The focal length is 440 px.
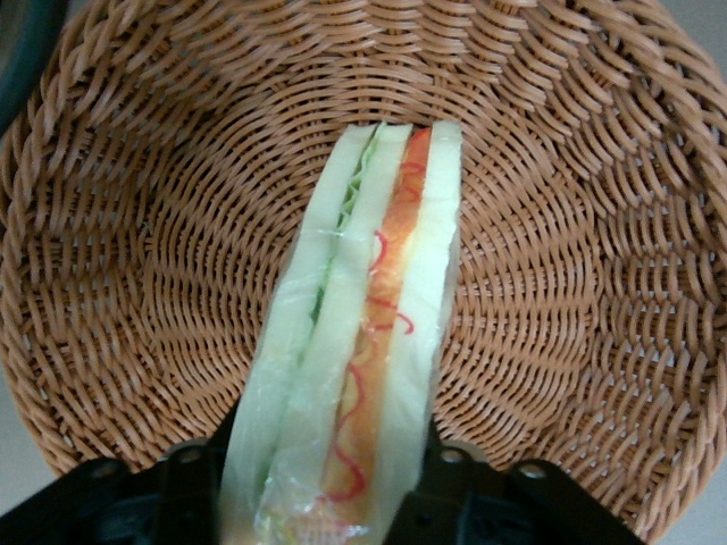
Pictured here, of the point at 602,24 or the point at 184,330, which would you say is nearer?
the point at 602,24

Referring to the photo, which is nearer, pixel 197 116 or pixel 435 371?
pixel 435 371

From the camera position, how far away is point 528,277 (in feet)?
0.653

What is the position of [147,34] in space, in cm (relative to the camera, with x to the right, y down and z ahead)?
(-7.8, -8.7, 15.6)

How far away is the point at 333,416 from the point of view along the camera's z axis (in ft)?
0.353

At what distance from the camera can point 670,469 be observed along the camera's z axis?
0.553 feet

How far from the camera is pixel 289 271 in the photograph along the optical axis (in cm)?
13.0

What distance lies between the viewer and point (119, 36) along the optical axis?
0.152m

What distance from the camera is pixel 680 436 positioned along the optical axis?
16.8 centimetres

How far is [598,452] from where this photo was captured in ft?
0.626

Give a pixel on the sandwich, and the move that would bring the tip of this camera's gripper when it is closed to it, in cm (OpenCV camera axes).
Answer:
[364, 341], offset (1.1, -3.6, -4.7)

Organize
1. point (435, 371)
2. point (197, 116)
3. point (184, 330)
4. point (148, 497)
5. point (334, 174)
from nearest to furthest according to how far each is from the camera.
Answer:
1. point (148, 497)
2. point (435, 371)
3. point (334, 174)
4. point (197, 116)
5. point (184, 330)

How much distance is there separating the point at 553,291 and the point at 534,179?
0.051 m

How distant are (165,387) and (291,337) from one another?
13.6 centimetres

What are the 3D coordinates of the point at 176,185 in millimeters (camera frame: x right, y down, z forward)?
(-87, -43, 202)

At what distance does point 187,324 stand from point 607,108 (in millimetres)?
201

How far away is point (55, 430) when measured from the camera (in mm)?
189

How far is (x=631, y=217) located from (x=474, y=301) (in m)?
0.072
